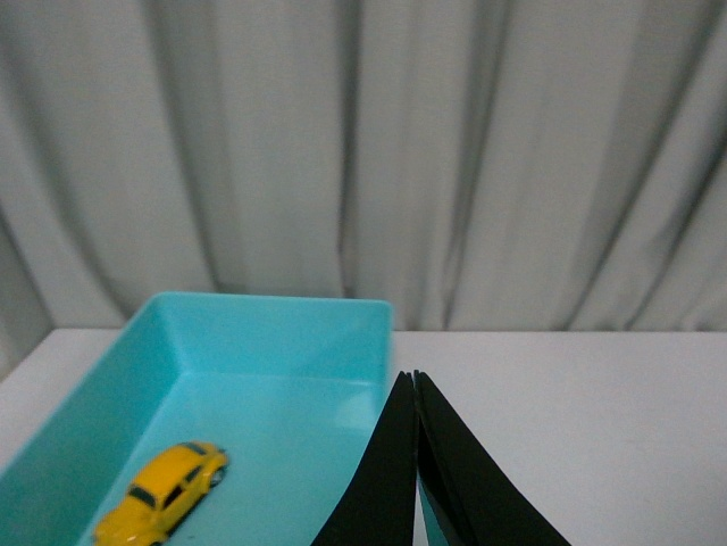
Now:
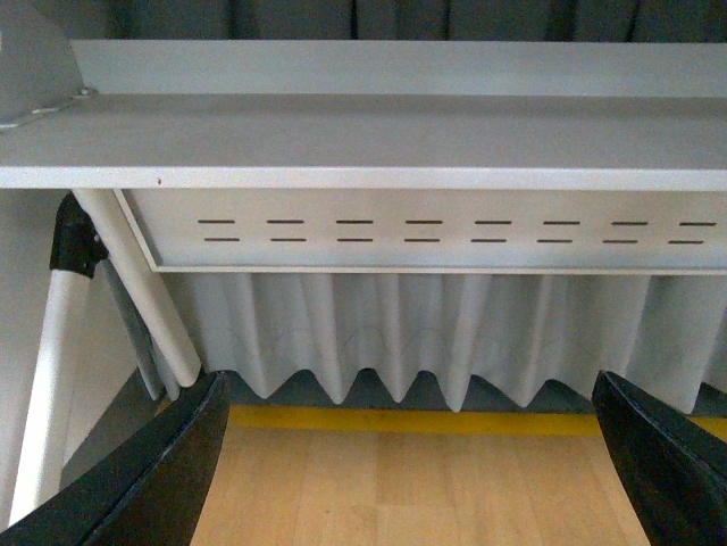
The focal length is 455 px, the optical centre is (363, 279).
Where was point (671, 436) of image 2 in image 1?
on the gripper
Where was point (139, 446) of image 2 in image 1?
on the gripper
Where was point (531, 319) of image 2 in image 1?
hidden
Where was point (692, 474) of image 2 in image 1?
on the gripper
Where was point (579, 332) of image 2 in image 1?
hidden
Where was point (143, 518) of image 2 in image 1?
on the gripper
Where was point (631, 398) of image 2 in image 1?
on the gripper
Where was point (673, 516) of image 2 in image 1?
on the gripper
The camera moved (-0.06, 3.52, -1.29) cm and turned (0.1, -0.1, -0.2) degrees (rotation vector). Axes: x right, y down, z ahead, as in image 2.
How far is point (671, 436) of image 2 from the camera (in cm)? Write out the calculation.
Match in image 1: it moves with the camera, so can't triangulate
Depth: about 7.5 cm
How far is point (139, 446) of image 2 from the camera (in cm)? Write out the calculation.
Match in image 1: it moves with the camera, so can't triangulate
Depth: about 7.5 cm
